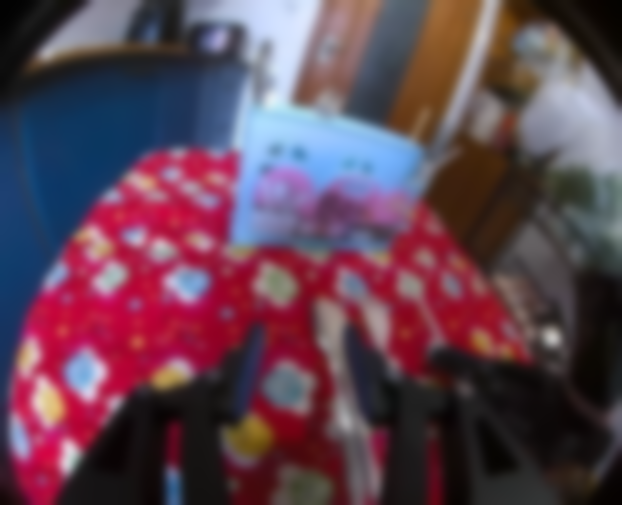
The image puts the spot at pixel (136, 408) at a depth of five centimetres.
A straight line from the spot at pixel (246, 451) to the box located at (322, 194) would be twenty centimetres long.
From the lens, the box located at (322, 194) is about twenty centimetres away.
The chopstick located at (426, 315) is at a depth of twenty-two centimetres.
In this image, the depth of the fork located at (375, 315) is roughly twenty centimetres.
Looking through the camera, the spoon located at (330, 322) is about eighteen centimetres away.
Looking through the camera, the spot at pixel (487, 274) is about thirty-nine centimetres away.
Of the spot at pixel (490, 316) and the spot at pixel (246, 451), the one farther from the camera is the spot at pixel (490, 316).
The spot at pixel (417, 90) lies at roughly ninety-seven centimetres from the camera.
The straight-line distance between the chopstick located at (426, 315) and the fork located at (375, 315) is seven centimetres.
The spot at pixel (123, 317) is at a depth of fourteen centimetres.
